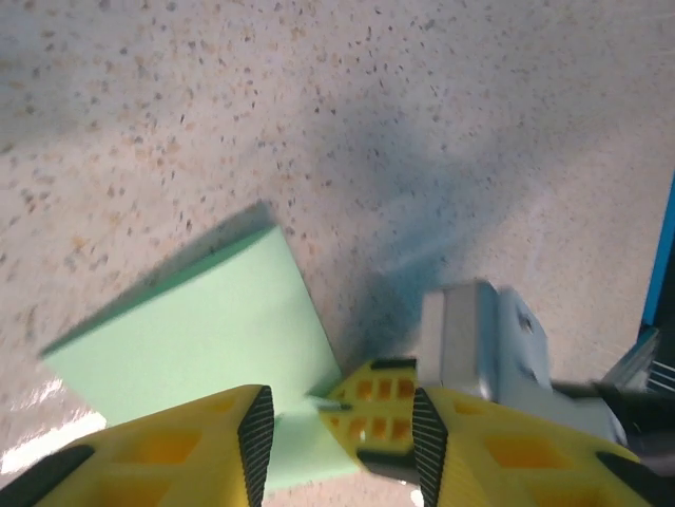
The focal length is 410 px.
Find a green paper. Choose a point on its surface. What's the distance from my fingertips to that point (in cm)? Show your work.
Where the fingertips would meet: pixel (343, 404), depth ≈ 9.3 cm
Green paper: pixel (233, 321), depth ≈ 17.0 cm
Ahead = object depth − fingertip depth = 17.0 − 9.3 = 7.7 cm
Right of the fingertips ≈ -4.4 cm
Down from the fingertips ≈ -0.6 cm
Distance = √(ahead² + right² + down²) = √(7.7² + (-4.4)² + (-0.6)²) = 8.9 cm
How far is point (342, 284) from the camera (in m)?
0.21
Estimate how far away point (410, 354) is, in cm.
26.2
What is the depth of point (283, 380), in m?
0.20
